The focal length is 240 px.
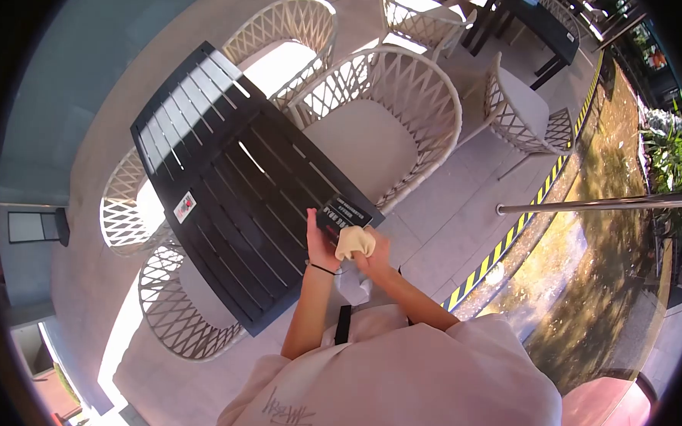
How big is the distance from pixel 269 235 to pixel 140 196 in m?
1.145

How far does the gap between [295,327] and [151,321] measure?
3.401 feet

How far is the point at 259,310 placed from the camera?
0.747 meters

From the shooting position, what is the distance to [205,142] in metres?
0.809

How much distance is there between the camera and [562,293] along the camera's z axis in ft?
8.238

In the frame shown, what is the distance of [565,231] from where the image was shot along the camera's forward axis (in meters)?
1.423

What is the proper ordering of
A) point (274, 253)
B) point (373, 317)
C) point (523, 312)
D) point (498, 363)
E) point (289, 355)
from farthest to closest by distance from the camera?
1. point (523, 312)
2. point (274, 253)
3. point (373, 317)
4. point (289, 355)
5. point (498, 363)

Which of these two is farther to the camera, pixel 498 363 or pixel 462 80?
pixel 462 80

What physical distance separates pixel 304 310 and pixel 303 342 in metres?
0.066

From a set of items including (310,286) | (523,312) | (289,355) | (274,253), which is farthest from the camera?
(523,312)

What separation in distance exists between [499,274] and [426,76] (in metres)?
1.537

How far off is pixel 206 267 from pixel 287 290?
0.346m

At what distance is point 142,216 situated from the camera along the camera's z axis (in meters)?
1.068

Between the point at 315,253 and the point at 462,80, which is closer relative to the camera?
the point at 315,253

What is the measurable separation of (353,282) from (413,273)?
416mm

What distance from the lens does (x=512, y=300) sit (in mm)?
1448

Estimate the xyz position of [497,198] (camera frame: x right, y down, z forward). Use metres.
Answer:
(1.121, -0.108, 1.412)

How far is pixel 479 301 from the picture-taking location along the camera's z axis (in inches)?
57.85

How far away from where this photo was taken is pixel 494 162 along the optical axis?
1425 millimetres

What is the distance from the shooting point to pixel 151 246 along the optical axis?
34.59 inches

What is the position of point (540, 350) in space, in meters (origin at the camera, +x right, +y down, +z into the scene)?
(2.074, 1.447, 1.443)

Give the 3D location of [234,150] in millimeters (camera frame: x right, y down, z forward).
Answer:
(-396, -233, 791)

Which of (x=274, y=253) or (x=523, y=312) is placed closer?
(x=274, y=253)
